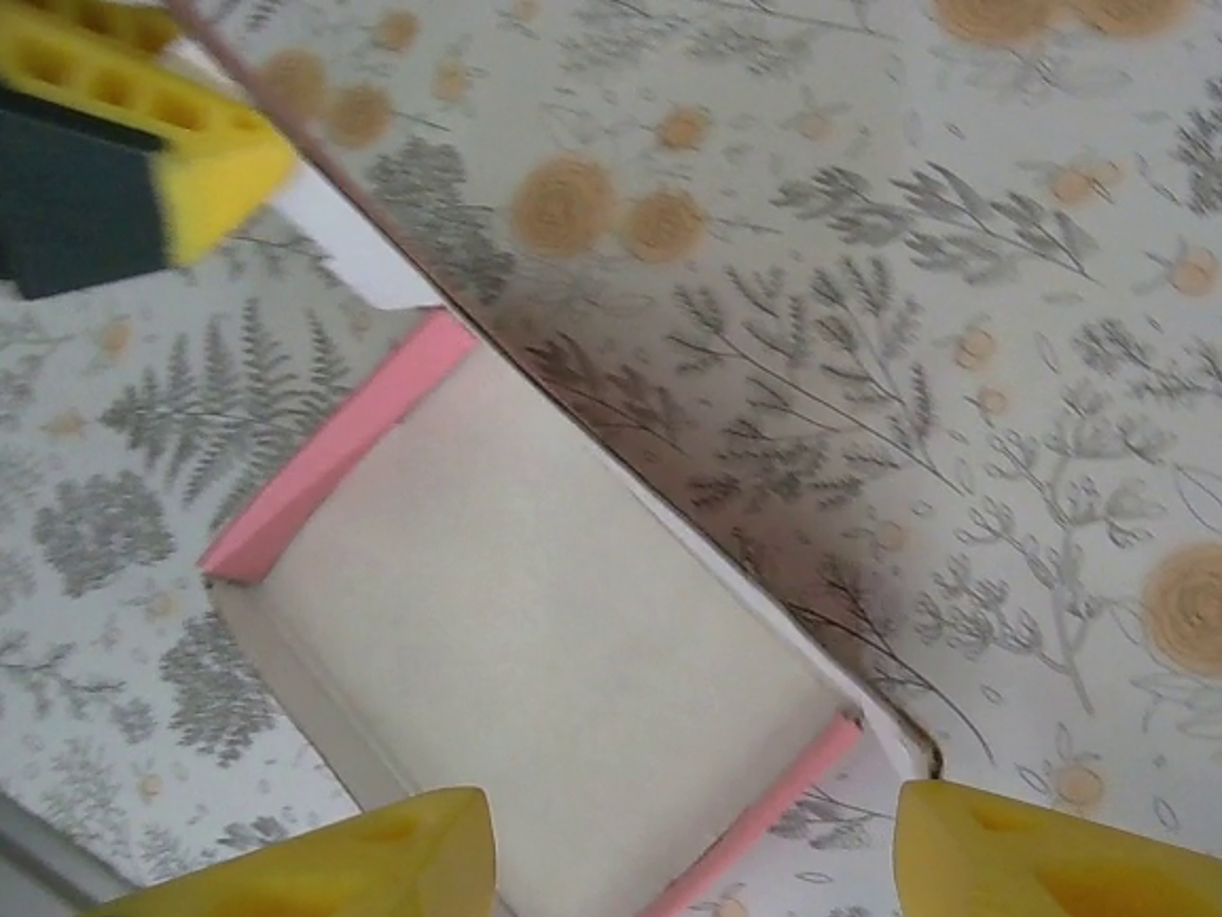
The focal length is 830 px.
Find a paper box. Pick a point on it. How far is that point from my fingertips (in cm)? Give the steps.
Where the fingertips would meet: pixel (694, 822), depth ≈ 9.3 cm
Paper box: pixel (492, 615), depth ≈ 30.0 cm
Ahead = object depth − fingertip depth = 30.0 − 9.3 = 20.7 cm
Right of the fingertips ≈ -7.1 cm
Down from the fingertips ≈ 0.3 cm
Distance = √(ahead² + right² + down²) = √(20.7² + (-7.1)² + 0.3²) = 21.9 cm
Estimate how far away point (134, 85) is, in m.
0.17
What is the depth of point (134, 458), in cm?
34.9
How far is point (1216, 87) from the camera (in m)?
0.26
